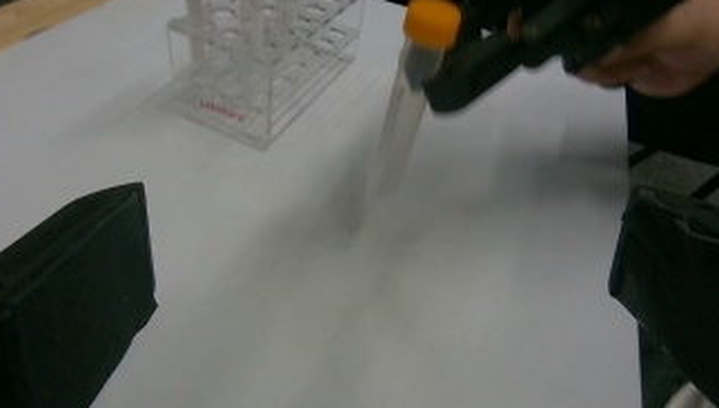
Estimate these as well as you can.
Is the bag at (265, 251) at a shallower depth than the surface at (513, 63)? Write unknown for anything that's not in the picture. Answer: unknown
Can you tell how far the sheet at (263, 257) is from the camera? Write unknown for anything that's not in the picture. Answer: 0.278 m.
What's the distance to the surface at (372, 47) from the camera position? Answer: 0.472 m.
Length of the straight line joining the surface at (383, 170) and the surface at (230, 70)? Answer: 0.140 m.
